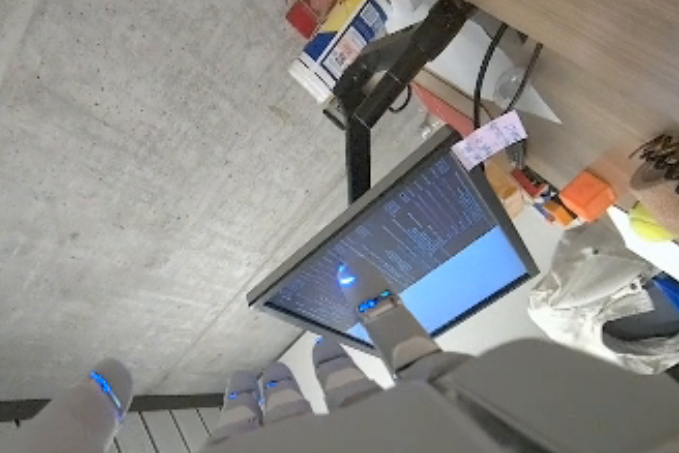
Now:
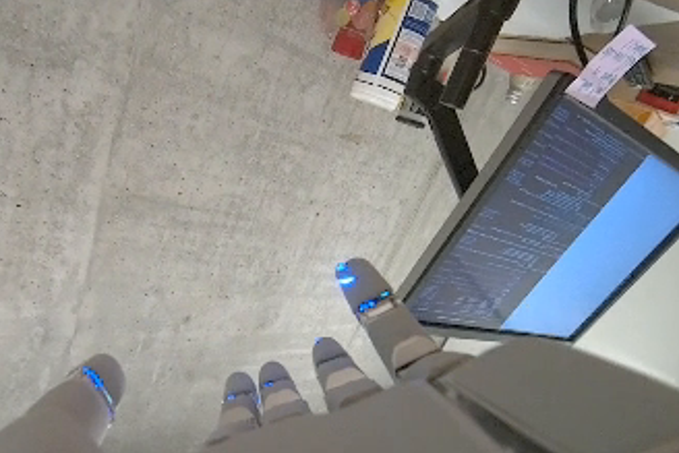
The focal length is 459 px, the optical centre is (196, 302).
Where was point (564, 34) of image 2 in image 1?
[470, 92]
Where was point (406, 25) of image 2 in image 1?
[355, 25]
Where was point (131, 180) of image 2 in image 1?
[45, 70]
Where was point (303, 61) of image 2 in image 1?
[256, 16]
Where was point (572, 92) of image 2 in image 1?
[456, 150]
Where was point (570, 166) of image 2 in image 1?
[436, 214]
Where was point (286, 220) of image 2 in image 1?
[199, 171]
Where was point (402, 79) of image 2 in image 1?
[335, 76]
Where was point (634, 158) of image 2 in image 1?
[485, 224]
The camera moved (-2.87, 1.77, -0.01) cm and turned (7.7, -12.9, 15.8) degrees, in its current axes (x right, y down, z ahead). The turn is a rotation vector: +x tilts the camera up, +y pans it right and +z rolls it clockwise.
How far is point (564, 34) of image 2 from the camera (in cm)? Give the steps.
Same point in image 1: (470, 92)
Lens distortion: small, but non-square pixels can throw off triangulation
Depth: about 83.4 cm
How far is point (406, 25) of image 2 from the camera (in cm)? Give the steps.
Same point in image 1: (355, 25)
Lens distortion: small, but non-square pixels can throw off triangulation
Depth: about 93.1 cm
